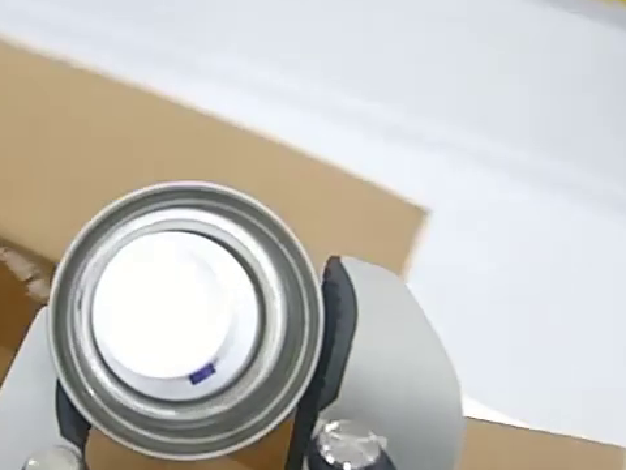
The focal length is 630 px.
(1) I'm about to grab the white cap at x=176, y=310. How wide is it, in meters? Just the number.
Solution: 0.027
